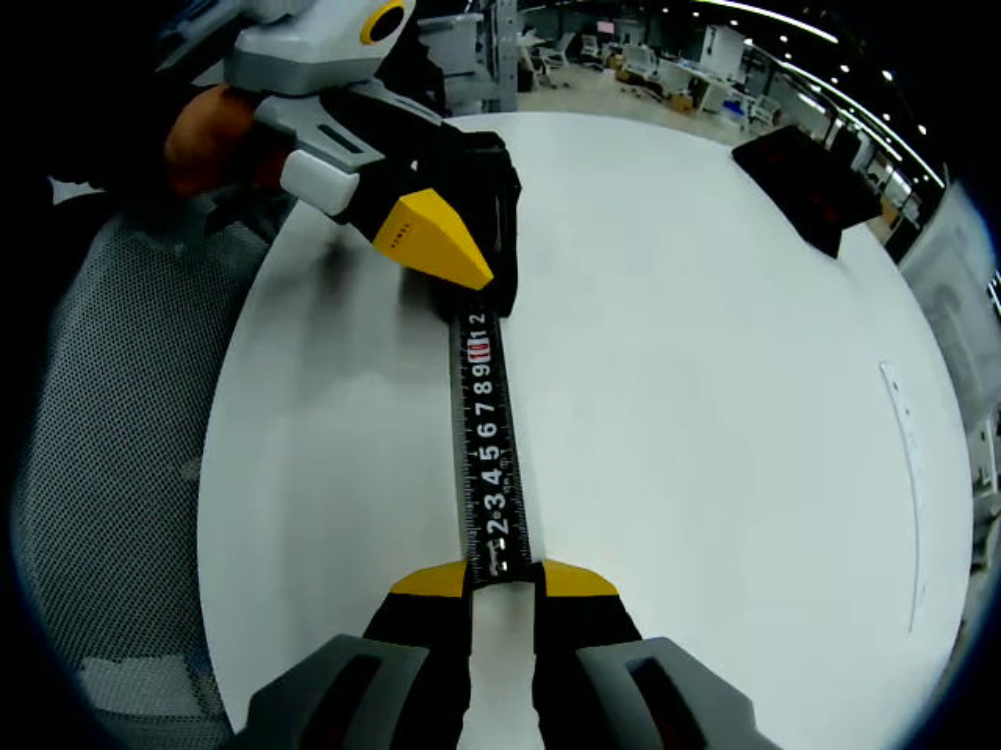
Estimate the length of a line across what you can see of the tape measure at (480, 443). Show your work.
Physical size ≈ 2.3 cm
Opposite edges: (455, 447), (515, 440)
Size in the image = sqrt((515 - 455)^2 + (447 - 440)^2) = 60 px
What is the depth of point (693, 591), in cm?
11.3
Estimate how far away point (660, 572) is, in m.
0.118
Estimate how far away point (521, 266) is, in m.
0.193
